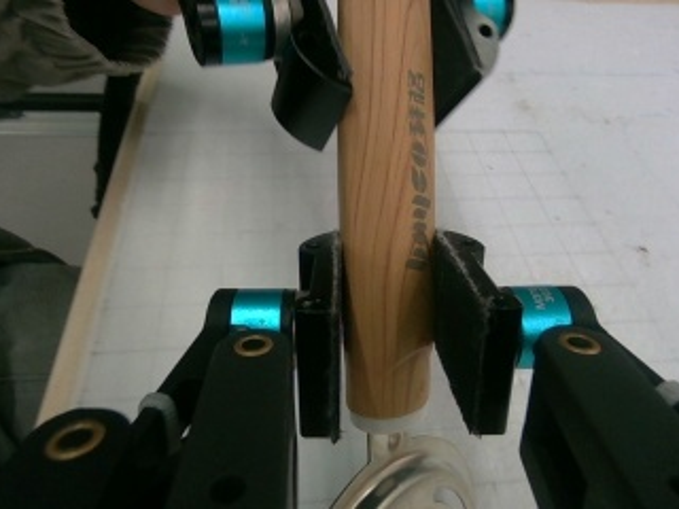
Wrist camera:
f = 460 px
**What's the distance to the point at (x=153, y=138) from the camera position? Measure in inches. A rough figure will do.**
I'd estimate 10 inches.

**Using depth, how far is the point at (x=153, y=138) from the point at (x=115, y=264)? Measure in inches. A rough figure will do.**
I get 4 inches.

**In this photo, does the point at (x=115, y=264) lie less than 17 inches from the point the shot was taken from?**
Yes

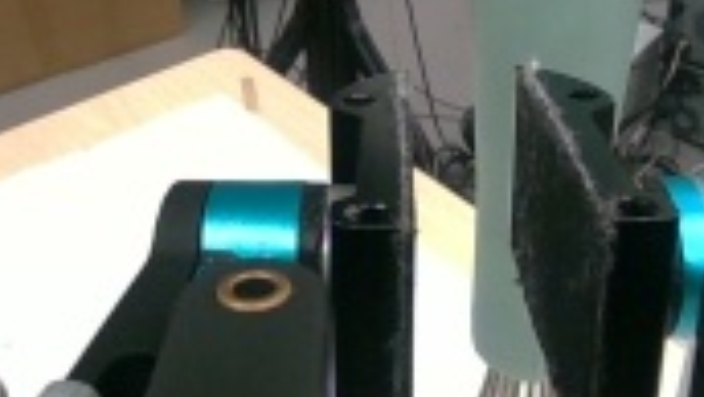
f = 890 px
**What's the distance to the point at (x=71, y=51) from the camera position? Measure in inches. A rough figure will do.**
I'd estimate 84 inches.

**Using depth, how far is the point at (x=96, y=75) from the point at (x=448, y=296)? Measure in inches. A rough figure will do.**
I get 68 inches.

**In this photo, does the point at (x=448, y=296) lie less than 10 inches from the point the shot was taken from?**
No

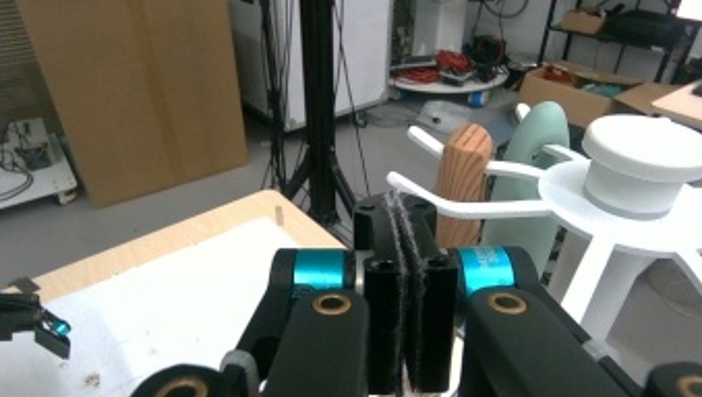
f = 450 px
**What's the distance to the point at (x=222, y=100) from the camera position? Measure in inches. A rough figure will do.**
I'd estimate 81 inches.

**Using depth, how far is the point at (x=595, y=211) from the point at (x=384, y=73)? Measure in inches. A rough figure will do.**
I get 105 inches.

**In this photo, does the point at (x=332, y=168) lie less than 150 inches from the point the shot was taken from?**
Yes

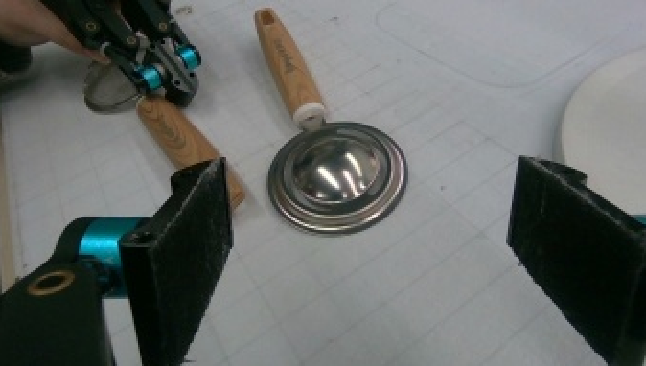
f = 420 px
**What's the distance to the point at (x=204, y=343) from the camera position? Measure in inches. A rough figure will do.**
I'd estimate 7 inches.

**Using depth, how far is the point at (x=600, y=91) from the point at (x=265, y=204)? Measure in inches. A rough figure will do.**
I get 7 inches.

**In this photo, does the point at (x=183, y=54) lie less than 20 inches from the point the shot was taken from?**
Yes

